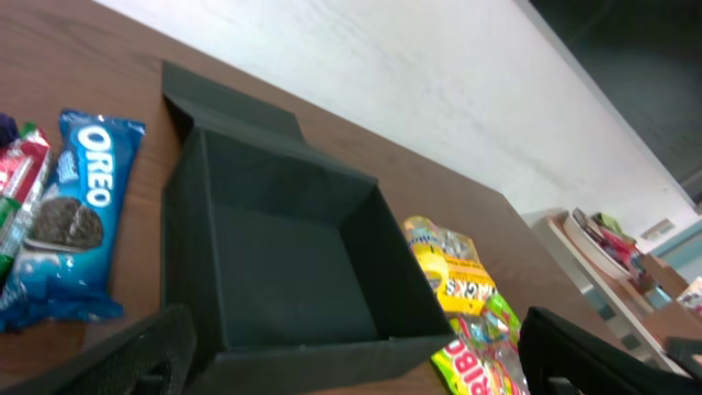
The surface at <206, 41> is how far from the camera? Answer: 21.5 in
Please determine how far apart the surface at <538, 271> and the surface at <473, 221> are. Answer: 7.6 in
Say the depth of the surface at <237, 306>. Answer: 10.8 in
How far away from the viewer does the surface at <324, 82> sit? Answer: 25.9 in
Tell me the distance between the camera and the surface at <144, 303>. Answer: 9.3 in
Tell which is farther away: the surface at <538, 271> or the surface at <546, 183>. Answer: the surface at <546, 183>
